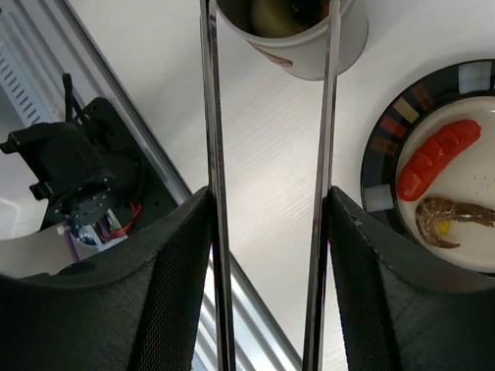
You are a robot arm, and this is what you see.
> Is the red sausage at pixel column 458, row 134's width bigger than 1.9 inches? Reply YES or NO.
NO.
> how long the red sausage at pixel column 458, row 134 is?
3.6 inches.
